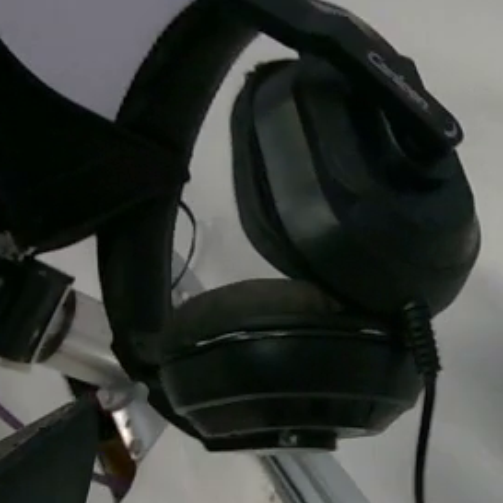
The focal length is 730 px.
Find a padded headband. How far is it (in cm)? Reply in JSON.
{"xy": [174, 87], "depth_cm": 30.8}
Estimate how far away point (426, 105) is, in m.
0.223
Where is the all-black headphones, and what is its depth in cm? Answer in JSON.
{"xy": [350, 183], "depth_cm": 21.6}
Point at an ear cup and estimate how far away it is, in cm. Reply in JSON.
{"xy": [268, 367], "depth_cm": 22.4}
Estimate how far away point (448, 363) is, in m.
0.407
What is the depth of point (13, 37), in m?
0.712
